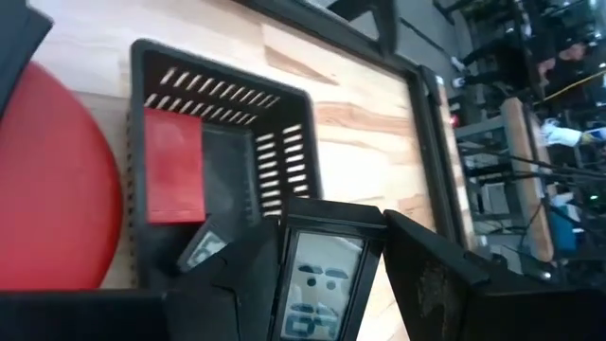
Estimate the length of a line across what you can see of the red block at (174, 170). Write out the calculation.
Physical size: about 6.2 cm
Opposite edges: (173, 113), (176, 224)
Size in the image = sqrt((176 - 173)^2 + (224 - 113)^2) = 111 px
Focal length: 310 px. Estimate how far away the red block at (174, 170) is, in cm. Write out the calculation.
Depth = focal length * physical size / size in the image = 310 * 6.2 / 111 = 17.3 cm
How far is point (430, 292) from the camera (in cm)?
7.2
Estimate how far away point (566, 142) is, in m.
1.951
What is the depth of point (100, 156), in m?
0.136
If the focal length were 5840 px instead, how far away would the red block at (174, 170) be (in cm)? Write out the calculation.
Depth = focal length * physical size / size in the image = 5840 * 6.2 / 111 = 326.2 cm
